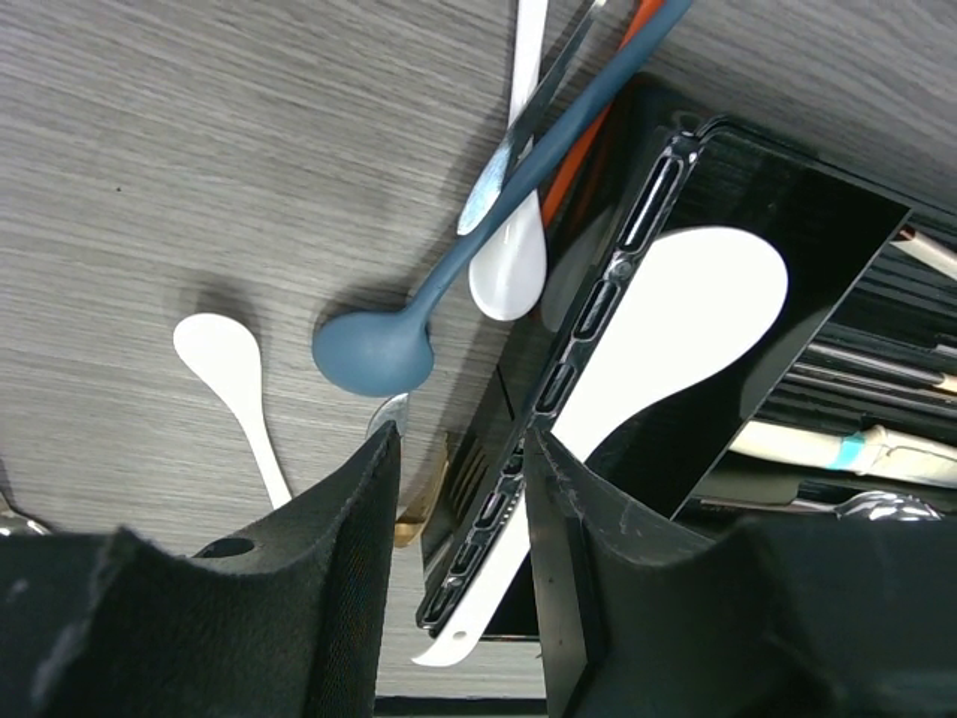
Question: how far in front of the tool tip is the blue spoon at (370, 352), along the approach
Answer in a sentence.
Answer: Along the gripper's pointing direction, the blue spoon at (370, 352) lies ahead of the fingertips by 1.9 inches.

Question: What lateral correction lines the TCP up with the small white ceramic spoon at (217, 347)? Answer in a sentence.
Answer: The left/right gap between the gripper fingers and the small white ceramic spoon at (217, 347) measures 3.2 inches to the left.

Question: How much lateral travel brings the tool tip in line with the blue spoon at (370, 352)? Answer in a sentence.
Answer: The lateral offset of the blue spoon at (370, 352) from the gripper fingertips is 1.3 inches to the left.

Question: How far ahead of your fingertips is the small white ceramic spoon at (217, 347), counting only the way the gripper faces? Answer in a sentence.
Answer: Projected onto the approach axis, the distance from the fingertips to the small white ceramic spoon at (217, 347) comes to 1.8 inches.

